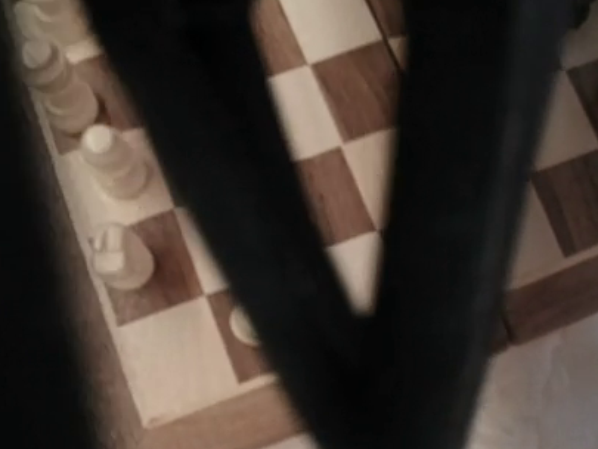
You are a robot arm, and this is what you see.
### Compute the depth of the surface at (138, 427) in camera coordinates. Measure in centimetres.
It's 23.0 centimetres away.

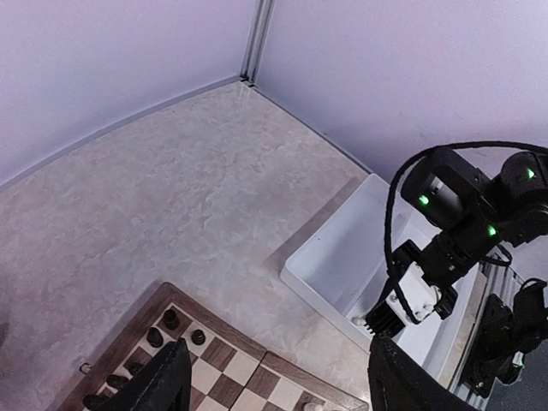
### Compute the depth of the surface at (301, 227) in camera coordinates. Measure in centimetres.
It's 46.2 centimetres away.

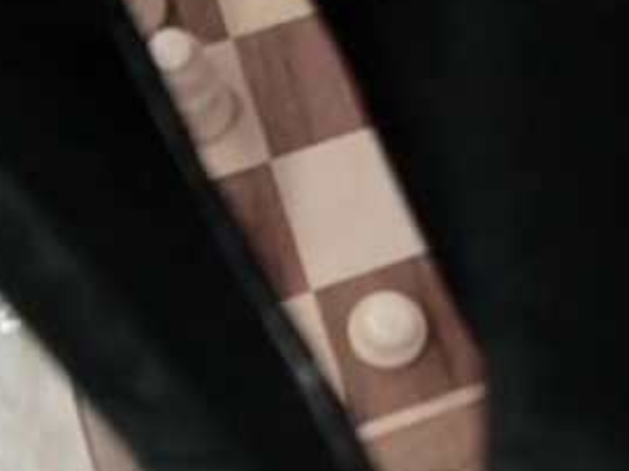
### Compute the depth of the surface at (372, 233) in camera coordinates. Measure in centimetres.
It's 25.8 centimetres away.

